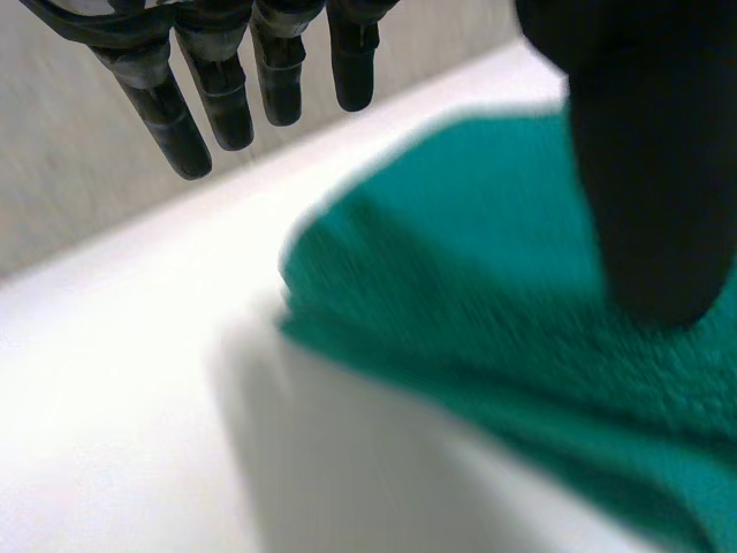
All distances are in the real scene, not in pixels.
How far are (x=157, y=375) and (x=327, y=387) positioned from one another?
0.147m

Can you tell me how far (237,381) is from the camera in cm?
35.5

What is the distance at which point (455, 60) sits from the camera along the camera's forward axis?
2.359 feet

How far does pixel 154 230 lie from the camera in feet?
1.738

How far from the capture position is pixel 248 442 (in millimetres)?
316

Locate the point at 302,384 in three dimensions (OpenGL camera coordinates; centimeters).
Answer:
(-5.1, -7.9, -34.5)

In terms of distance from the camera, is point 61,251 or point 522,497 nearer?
point 522,497

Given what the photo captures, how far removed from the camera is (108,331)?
16.42 inches

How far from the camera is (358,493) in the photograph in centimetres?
28.1

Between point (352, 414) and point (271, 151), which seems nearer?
point (352, 414)

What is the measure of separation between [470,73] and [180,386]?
0.599m

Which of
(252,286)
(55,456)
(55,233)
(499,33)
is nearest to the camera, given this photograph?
(55,456)

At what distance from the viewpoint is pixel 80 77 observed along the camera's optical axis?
0.505 m

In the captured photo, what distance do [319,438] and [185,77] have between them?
47.4 centimetres

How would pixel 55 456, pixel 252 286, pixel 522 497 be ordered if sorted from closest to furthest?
1. pixel 522 497
2. pixel 55 456
3. pixel 252 286

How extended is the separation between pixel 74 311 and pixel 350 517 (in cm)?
34.7

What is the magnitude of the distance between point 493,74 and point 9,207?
2.124 ft

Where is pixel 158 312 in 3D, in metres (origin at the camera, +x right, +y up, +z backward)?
(-0.199, -0.031, -0.425)

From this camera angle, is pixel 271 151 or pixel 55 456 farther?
pixel 271 151

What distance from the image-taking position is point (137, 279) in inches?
18.34

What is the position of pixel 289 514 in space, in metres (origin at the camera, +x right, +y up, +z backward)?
(-0.049, -0.145, -0.278)

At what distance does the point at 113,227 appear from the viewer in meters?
0.567

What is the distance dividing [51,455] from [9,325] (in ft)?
0.613
